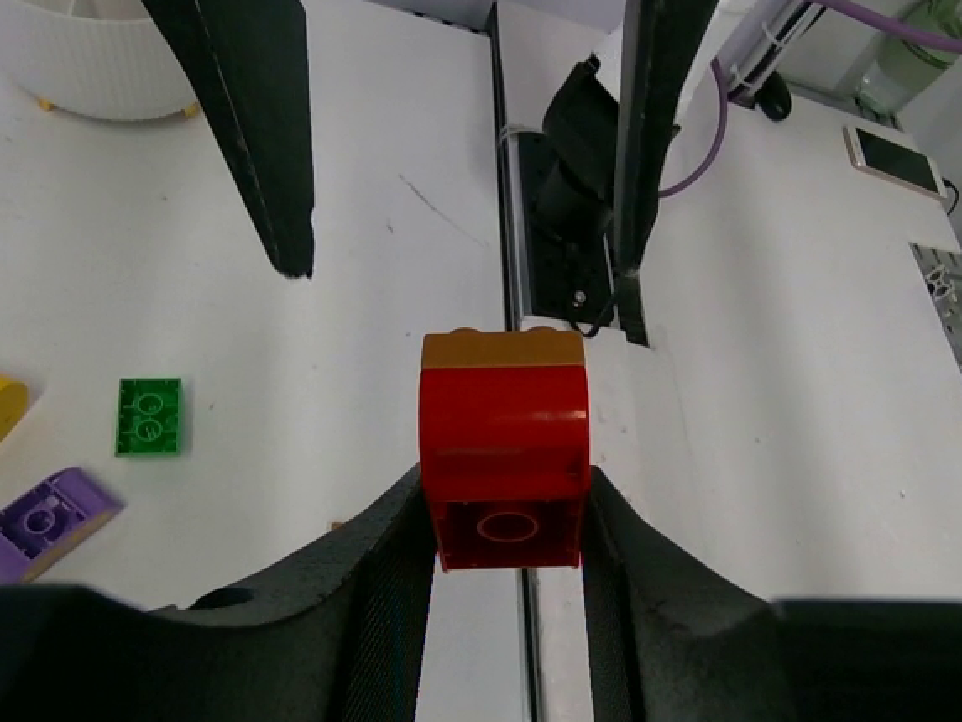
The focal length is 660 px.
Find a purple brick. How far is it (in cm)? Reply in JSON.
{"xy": [46, 521], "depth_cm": 33.3}
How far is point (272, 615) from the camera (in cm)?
6.6
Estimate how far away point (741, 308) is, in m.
0.62
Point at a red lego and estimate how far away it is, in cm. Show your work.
Location: (506, 395)
Edge pixels: (420, 450), (588, 447)
Size in pixels = √((588 - 420)² + (450 - 447)²) = 168 px
Actual size ≈ 3.1 cm
Depth = focal length · actual size / size in pixels = 660 · 3.1 / 168 = 12.2 cm
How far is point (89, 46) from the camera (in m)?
0.39
